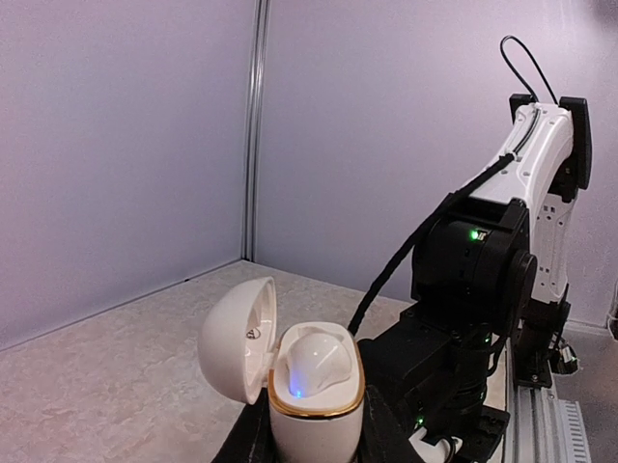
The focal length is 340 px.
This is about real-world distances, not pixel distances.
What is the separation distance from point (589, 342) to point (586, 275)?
0.536ft

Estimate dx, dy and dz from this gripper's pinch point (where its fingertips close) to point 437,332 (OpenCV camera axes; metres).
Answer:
(0.078, 0.012, 0.102)

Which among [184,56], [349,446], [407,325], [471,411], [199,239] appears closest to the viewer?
[349,446]

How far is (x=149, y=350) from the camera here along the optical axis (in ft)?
1.60

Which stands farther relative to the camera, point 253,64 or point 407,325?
point 253,64

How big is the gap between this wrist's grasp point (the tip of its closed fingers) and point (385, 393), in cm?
9.8

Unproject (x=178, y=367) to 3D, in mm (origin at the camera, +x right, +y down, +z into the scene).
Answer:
(-198, 204, 458)

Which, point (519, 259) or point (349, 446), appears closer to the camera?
point (349, 446)

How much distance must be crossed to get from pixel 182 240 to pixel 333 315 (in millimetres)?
413

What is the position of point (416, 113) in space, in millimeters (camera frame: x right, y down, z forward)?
(249, -278, 739)

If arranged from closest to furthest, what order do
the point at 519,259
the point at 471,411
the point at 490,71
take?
the point at 519,259 → the point at 471,411 → the point at 490,71

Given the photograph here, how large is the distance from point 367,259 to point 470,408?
645 mm

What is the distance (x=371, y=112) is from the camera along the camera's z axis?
0.79 metres

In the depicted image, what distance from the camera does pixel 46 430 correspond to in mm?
275

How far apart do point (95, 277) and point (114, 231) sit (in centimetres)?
10.4

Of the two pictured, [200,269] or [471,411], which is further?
[200,269]

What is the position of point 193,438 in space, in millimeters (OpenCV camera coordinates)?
(-135, 239, 330)

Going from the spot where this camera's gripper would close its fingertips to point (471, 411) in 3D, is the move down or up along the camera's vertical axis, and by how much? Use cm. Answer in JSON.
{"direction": "down", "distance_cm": 9.6}

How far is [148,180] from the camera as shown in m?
0.68

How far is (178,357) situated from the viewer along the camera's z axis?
0.48 m

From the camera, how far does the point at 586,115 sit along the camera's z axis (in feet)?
0.87

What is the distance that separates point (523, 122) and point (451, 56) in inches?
20.53

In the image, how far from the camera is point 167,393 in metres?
0.40

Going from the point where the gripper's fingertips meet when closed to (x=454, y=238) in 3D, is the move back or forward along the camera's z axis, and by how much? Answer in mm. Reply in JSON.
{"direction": "forward", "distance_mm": 112}

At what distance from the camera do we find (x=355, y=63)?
0.78 meters

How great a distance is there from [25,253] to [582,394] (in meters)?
0.97

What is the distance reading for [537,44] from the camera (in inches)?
22.21
